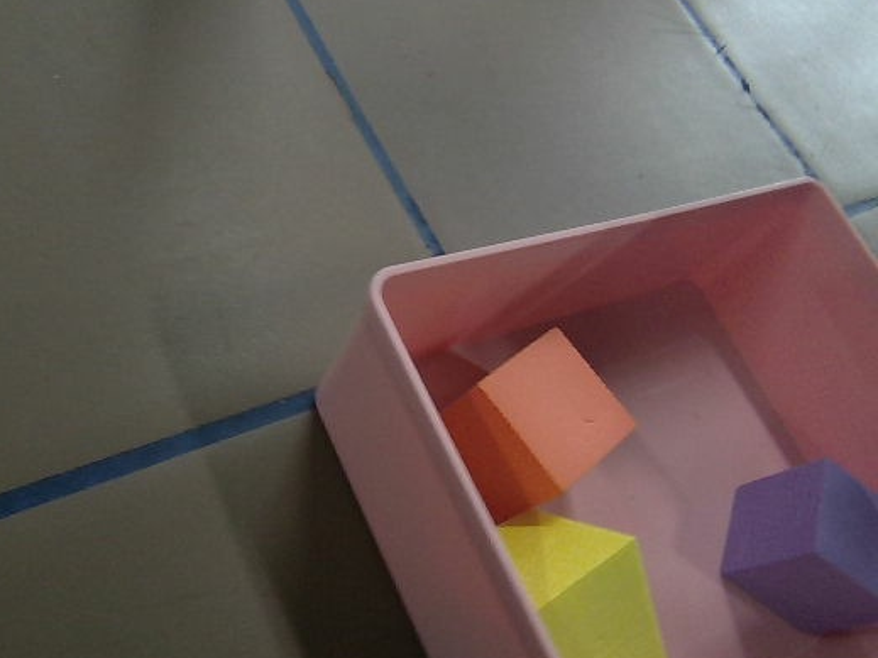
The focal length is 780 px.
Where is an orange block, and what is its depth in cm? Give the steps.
Pixel: (542, 420)
Edge pixels: (491, 372), (572, 481)
Size in pixels = sqrt((572 - 491)^2 + (481 - 372)^2) = 136 px
True size: about 6.0 cm
Depth = focal length * true size / size in pixels = 780 * 6.0 / 136 = 34.4 cm
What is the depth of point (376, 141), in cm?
48.3
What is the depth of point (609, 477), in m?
0.433
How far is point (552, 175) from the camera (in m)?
0.530
